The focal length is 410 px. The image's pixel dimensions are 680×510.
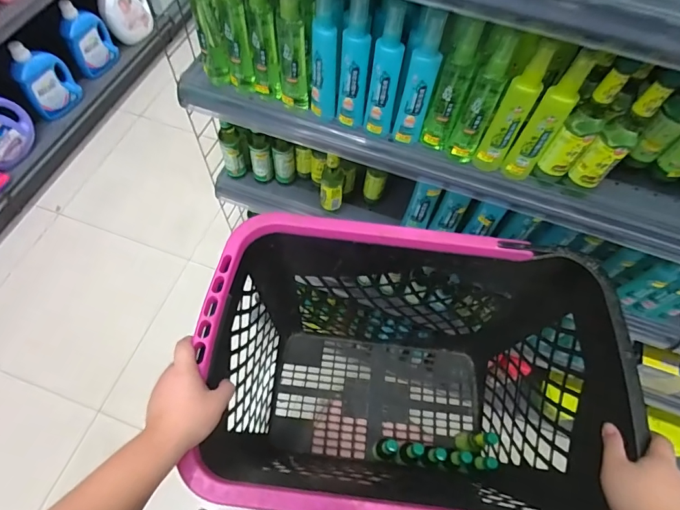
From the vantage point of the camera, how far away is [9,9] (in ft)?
4.654

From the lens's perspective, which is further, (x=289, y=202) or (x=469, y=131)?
(x=289, y=202)

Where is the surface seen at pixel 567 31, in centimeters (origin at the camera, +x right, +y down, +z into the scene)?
(24.8, -24.3, 44.2)

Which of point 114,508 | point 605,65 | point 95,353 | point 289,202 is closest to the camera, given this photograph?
point 114,508

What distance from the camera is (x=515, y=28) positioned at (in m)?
0.407

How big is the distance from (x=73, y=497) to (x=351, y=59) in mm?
522

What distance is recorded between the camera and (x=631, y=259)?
0.633m

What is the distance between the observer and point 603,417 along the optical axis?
0.536 metres

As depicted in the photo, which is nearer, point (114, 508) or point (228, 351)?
point (114, 508)

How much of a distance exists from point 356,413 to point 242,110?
666 millimetres

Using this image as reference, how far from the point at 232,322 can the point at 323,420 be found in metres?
0.413

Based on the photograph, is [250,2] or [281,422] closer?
[250,2]

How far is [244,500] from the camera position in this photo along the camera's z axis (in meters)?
0.437

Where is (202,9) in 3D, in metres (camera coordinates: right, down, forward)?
(-0.168, -0.300, 0.497)

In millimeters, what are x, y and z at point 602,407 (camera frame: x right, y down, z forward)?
(350, 203, 542)

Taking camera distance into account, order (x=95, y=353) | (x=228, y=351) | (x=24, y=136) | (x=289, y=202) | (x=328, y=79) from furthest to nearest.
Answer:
1. (x=95, y=353)
2. (x=24, y=136)
3. (x=289, y=202)
4. (x=228, y=351)
5. (x=328, y=79)

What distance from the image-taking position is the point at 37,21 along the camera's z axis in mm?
1516

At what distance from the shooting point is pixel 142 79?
2.005 metres

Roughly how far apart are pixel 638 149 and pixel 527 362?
0.395 meters

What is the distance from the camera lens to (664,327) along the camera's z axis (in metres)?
0.702

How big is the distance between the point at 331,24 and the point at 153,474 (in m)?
0.510

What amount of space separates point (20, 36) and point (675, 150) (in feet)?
6.450

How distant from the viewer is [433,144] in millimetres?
546
